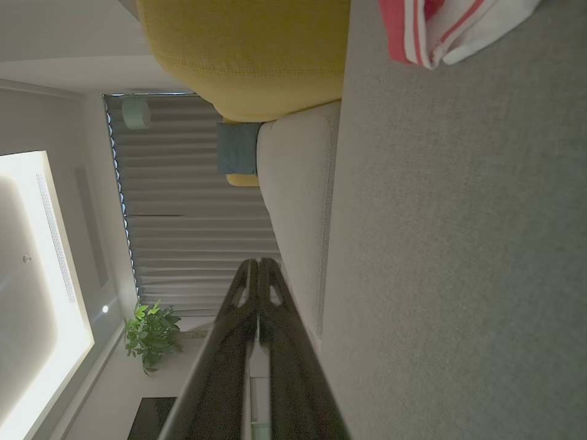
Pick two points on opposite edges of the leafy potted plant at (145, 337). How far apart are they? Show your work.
True span ~ 71.4 cm
Edge pixels: (127, 352), (173, 315)
Span in the image = sqrt((173 - 127)**2 + (352 - 315)**2) = 59 px
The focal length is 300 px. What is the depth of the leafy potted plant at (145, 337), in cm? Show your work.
Depth = focal length * true span / span in the image = 300 * 71.4 / 59 = 363.1 cm
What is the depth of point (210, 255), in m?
4.110
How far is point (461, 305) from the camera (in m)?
0.161
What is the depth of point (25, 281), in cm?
266.1
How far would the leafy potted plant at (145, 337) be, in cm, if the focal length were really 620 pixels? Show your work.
Depth = focal length * true span / span in the image = 620 * 71.4 / 59 = 750.3 cm
